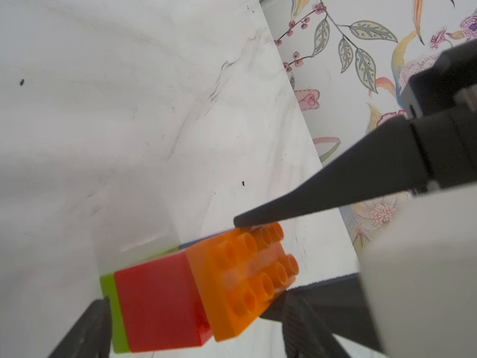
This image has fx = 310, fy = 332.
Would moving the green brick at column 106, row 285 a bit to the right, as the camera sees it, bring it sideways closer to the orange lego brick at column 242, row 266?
yes
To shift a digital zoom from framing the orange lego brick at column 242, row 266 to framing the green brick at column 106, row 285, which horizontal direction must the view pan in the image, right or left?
left
